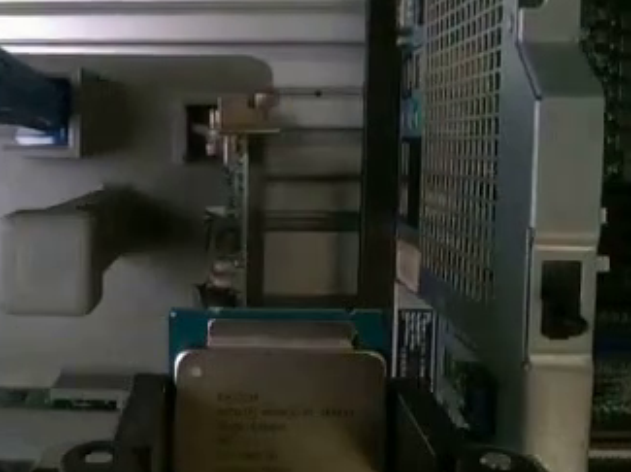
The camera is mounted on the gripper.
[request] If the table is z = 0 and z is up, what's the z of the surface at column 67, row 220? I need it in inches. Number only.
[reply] 6
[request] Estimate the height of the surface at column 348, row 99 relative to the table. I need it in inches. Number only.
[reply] 0
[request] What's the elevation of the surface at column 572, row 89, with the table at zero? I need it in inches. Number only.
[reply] 7
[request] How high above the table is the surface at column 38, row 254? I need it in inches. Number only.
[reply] 6
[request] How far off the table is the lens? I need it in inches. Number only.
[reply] 14
